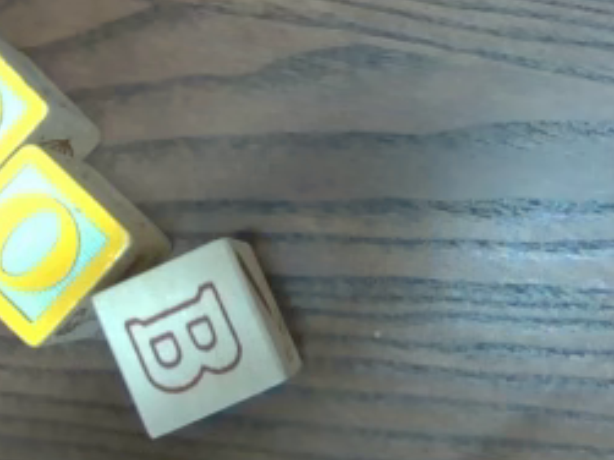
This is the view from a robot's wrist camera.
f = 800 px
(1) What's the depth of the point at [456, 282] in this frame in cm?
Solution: Depth: 17.8 cm.
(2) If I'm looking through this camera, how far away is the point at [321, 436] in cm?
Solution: About 17.9 cm.
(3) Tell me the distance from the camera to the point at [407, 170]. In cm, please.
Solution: Roughly 18.1 cm from the viewpoint.
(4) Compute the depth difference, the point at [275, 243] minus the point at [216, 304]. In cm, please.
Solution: By about 3.0 cm.
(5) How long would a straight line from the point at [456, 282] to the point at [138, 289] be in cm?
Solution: It's about 7.0 cm.
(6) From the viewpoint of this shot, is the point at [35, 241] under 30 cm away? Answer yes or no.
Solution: yes
